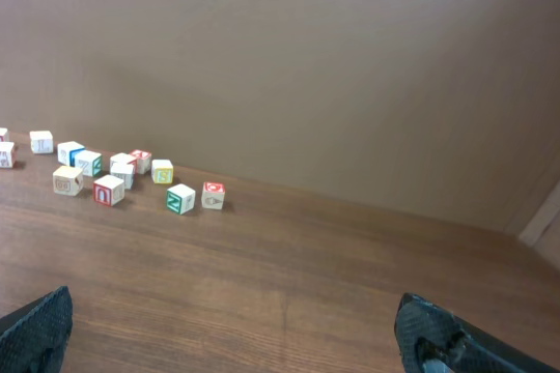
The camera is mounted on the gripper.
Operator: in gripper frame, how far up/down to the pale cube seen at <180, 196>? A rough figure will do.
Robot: 0.14 m down.
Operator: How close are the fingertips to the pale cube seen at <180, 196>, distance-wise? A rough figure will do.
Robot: About 0.38 m.
